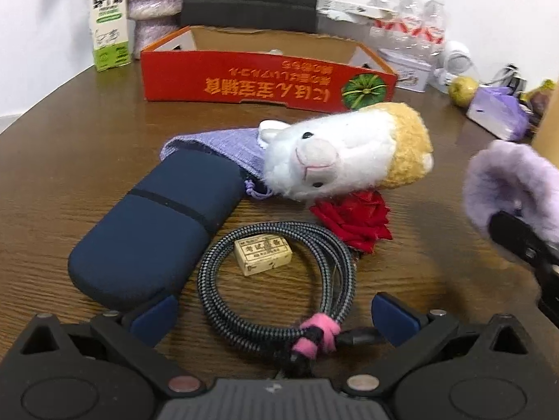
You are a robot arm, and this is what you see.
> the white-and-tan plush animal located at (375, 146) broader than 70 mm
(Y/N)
N
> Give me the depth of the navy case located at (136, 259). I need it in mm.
approximately 153 mm
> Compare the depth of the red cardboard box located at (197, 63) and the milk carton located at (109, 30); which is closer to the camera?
the red cardboard box
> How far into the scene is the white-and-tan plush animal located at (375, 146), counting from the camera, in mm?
approximately 168 mm
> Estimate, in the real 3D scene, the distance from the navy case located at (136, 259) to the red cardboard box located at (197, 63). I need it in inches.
approximately 10.8 in
